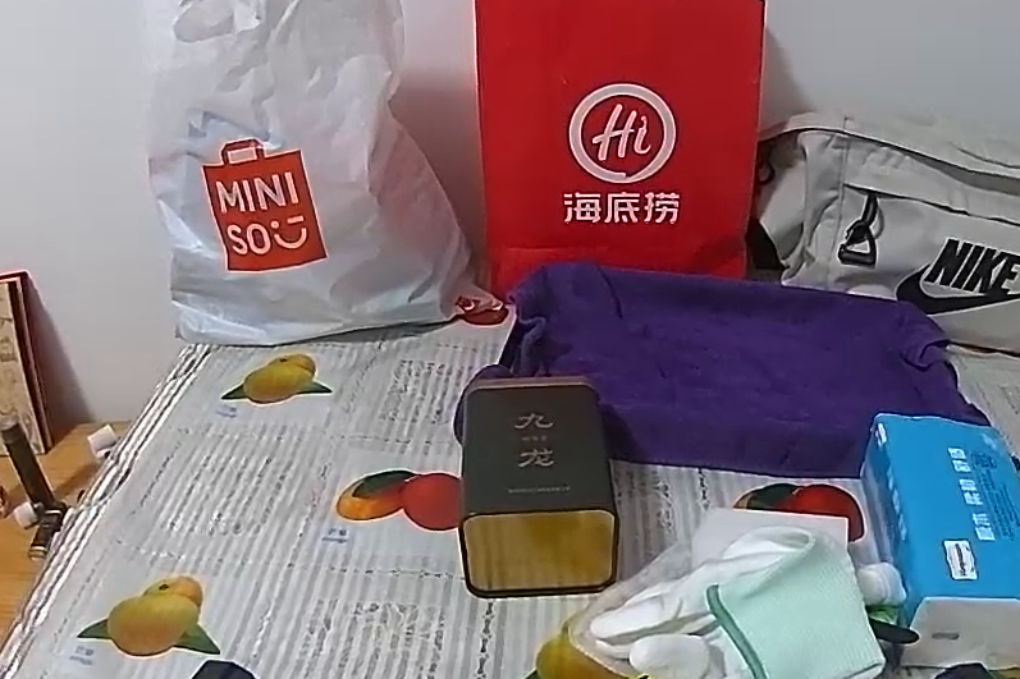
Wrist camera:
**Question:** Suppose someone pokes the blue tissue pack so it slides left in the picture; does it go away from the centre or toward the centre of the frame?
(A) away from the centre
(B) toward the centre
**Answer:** B

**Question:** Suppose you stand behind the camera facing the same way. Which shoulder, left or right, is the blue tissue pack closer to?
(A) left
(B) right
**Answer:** B

